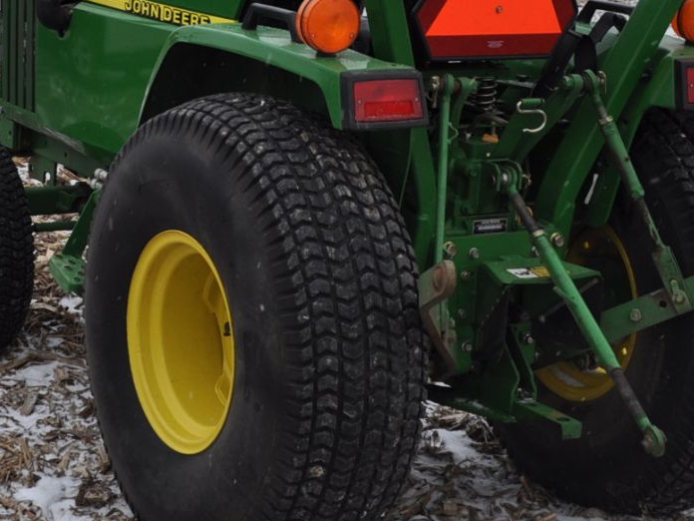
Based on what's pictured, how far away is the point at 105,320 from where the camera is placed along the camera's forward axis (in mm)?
3522

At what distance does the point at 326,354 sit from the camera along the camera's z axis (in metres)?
2.98

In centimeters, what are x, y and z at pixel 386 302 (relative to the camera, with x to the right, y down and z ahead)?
(7, 8, 302)

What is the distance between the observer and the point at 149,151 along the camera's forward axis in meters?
3.31

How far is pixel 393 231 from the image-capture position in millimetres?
3075

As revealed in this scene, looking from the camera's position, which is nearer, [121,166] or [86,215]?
[121,166]

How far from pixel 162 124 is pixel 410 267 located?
640 millimetres

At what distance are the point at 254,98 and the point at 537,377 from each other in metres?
1.13

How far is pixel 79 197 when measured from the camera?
4682mm

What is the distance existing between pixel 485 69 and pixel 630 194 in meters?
0.41

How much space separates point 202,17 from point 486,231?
862 millimetres

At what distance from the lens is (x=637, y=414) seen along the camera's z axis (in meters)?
3.21

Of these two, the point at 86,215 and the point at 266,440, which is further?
the point at 86,215

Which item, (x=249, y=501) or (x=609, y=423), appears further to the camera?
(x=609, y=423)

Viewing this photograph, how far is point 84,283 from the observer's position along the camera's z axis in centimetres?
379

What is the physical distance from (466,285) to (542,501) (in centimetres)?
74

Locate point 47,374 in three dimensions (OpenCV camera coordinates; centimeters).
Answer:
(-83, 32, 437)

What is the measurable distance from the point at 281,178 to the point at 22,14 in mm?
1860

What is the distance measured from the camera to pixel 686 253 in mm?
3455

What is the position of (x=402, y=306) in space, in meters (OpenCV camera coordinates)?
(0.10, 0.09, 3.04)

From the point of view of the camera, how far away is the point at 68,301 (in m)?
4.95
